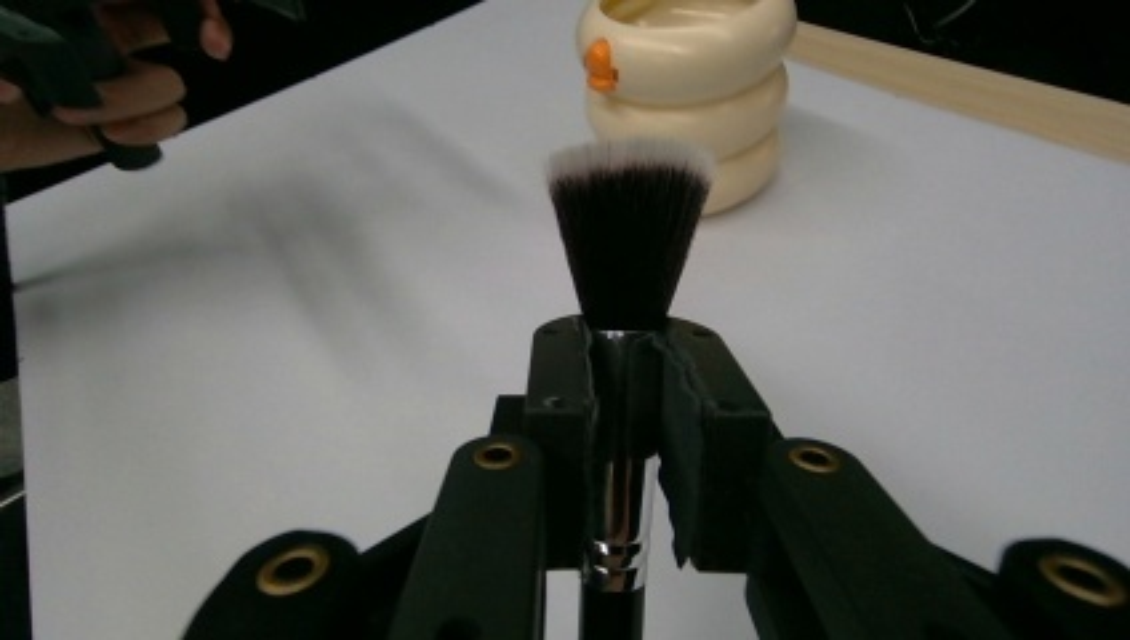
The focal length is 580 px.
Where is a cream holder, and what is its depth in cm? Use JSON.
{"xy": [688, 78], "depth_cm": 24.8}
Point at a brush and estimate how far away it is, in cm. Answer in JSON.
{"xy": [630, 185], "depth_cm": 7.7}
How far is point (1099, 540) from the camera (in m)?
0.180
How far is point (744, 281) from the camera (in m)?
0.275
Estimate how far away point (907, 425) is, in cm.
21.5
